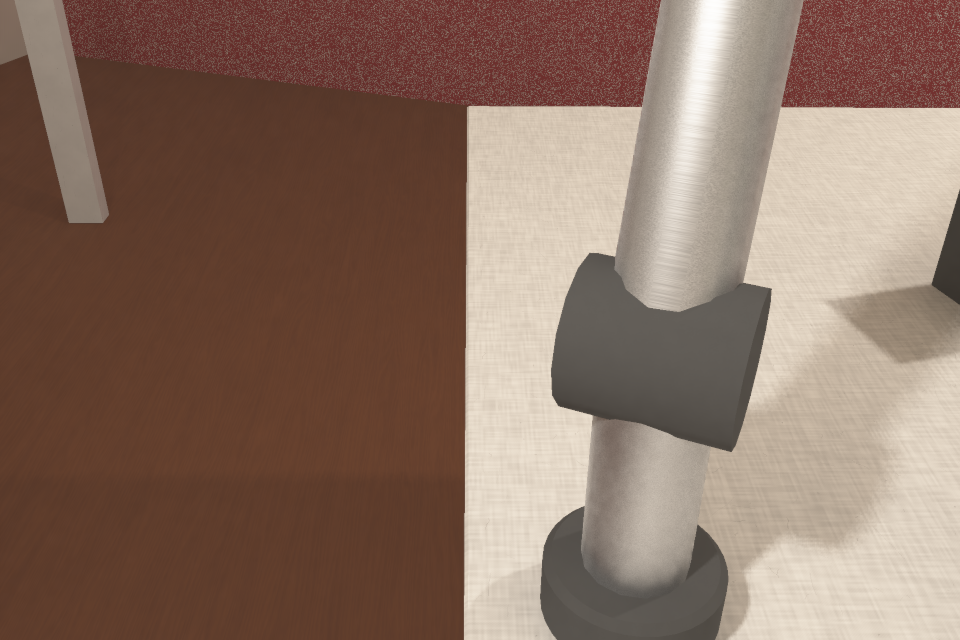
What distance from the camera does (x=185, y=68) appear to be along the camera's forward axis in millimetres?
3478

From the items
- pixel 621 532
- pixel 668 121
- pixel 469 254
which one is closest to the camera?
pixel 668 121

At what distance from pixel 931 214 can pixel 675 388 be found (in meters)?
0.611

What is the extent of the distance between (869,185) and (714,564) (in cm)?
58.5

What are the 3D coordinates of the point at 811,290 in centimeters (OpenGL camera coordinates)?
(25.6, 2.3, -73.0)

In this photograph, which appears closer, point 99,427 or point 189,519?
point 189,519

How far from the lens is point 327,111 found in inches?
122.37

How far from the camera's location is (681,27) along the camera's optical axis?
0.337 metres

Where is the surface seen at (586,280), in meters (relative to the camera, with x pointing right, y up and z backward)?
(0.042, 0.015, -0.368)

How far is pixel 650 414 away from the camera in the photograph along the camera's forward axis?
1.190ft

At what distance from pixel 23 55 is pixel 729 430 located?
388.9cm

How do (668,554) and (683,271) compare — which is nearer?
(683,271)

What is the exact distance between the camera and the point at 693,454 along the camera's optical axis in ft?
1.260

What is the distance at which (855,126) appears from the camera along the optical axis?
104.0 cm

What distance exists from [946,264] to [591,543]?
447 millimetres

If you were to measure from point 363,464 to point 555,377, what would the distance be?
1.276 metres

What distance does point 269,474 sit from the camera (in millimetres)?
1583

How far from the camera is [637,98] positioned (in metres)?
2.961

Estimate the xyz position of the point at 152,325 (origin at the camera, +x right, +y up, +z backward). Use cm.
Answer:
(-68.6, -1.2, -197.8)

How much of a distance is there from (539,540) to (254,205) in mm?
2121

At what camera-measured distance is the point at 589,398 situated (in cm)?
37.1

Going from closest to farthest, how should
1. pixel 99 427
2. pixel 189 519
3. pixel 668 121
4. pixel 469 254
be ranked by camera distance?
1. pixel 668 121
2. pixel 469 254
3. pixel 189 519
4. pixel 99 427

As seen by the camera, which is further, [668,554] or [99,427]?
[99,427]
